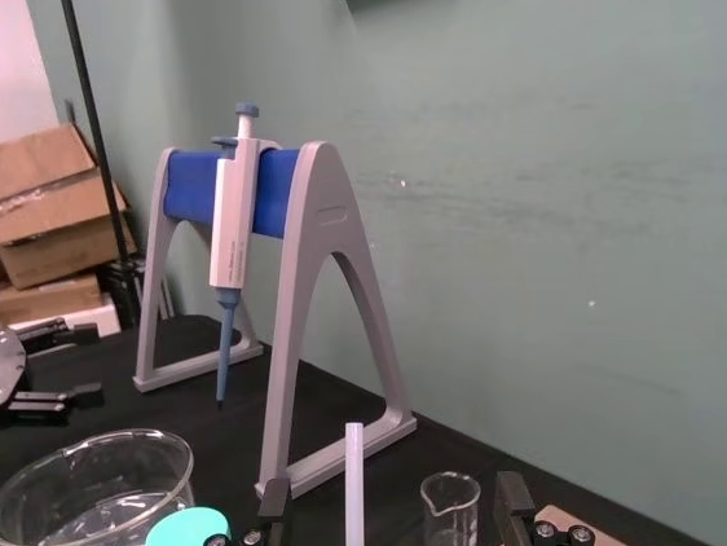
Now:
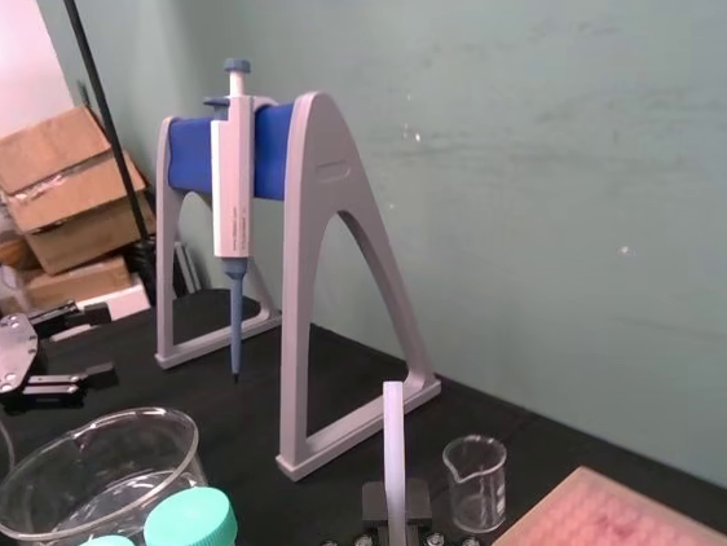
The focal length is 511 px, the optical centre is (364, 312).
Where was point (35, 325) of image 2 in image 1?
[23, 341]
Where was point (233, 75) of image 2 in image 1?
[242, 118]
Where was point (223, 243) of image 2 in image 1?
[219, 274]
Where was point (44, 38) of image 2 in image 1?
[36, 55]
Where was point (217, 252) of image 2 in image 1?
[213, 282]
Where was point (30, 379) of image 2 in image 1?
[17, 395]
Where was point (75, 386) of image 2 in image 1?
[62, 404]
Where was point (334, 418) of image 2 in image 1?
[312, 450]
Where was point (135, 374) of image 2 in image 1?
[111, 396]
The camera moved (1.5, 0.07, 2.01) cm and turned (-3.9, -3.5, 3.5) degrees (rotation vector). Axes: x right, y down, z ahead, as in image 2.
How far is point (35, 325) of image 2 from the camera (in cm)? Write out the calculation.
Match in image 1: (23, 341)
Lens distortion: small
Corrected for the turn = (23, 341) rotated by (3.9, 3.5, -3.5) degrees = (68, 325)
Disparity in x = 68 - 35 = 33 px
Pixels from centre = 68 - 364 = -296 px
Depth = (focal length * move right - pixels from centre * move ahead) / disparity = (511 * 1.5 - (-296) * 2.01) / 33 = (766.5 - (-594.96)) / 33 = 1361.46 / 33 = 41.3 cm
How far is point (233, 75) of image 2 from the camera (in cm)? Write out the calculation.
Match in image 1: (242, 118)
Lens distortion: small
Corrected for the turn = (242, 118) rotated by (3.9, 3.5, -3.5) degrees = (259, 87)
Disparity in x = 259 - 233 = 26 px
Pixels from centre = 259 - 364 = -105 px
Depth = (focal length * move right - pixels from centre * move ahead) / disparity = (511 * 1.5 - (-105) * 2.01) / 26 = (766.5 - (-211.05)) / 26 = 977.55 / 26 = 37.6 cm
